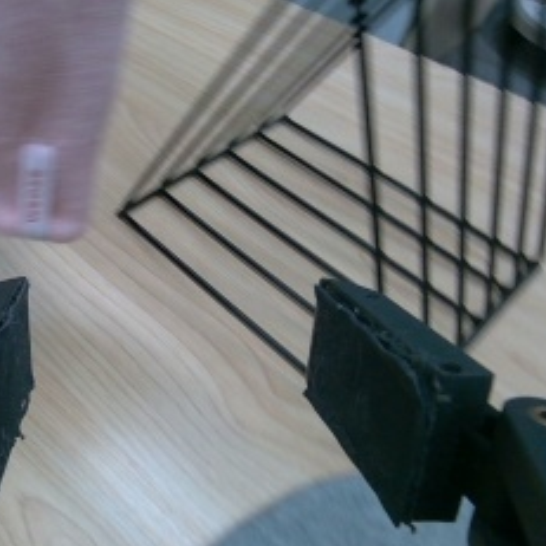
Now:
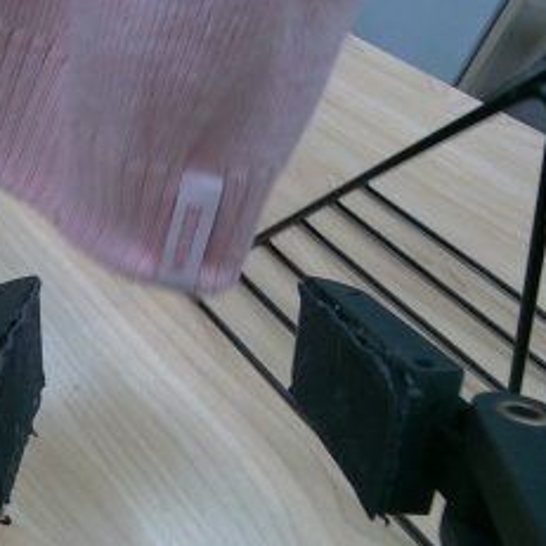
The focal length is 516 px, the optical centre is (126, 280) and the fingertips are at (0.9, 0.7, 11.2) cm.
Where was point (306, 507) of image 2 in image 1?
[240, 387]
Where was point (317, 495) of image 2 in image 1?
[249, 375]
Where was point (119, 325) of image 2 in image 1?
[63, 251]
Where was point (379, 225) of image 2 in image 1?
[301, 152]
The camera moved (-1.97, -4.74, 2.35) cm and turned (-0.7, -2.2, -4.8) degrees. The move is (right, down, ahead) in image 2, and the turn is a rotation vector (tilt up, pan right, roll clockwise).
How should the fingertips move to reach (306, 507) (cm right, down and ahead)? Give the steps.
Same point in image 1: (240, 387)
Lens distortion: small
Without the rotation = (240, 387) rotated by (0.7, 2.2, 4.8) degrees = (251, 391)
Parallax in y = 391 - 507 = -116 px
Pixels from centre = 391 - 280 = 111 px
Depth = (focal length · move down - pixels from centre · move ahead) / parallax = (516 · (-4.74) - 111 · 2.35) / (-116) = (-2445.84 - 260.85) / (-116) = -2706.69 / (-116) = 23.3 cm
Right of the camera = (x - centre x) · depth / focal length = (306 - 126) · 23.3 / 516 = 8.1 cm
Down from the camera = (y - centre y) · depth / focal length = (507 - 280) · 23.3 / 516 = 10.3 cm
Offset = (right, down, depth) - fingertips = (8.1, 10.3, 23.3) - (0.9, 0.7, 11.2) = (7.2, 9.6, 12.1) cm
Between the fingers? no
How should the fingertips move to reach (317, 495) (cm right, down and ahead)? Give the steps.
Same point in image 1: (249, 375)
Lens distortion: small
Without the rotation = (249, 375) rotated by (0.7, 2.2, 4.8) degrees = (262, 380)
Parallax in y = 380 - 495 = -115 px
Pixels from centre = 380 - 280 = 100 px
Depth = (focal length · move down - pixels from centre · move ahead) / parallax = (516 · (-4.74) - 100 · 2.35) / (-115) = (-2445.84 - 235) / (-115) = -2680.84 / (-115) = 23.3 cm
Right of the camera = (x - centre x) · depth / focal length = (317 - 126) · 23.3 / 516 = 8.6 cm
Down from the camera = (y - centre y) · depth / focal length = (495 - 280) · 23.3 / 516 = 9.7 cm
Offset = (right, down, depth) - fingertips = (8.6, 9.7, 23.3) - (0.9, 0.7, 11.2) = (7.7, 9.0, 12.1) cm
Between the fingers? no
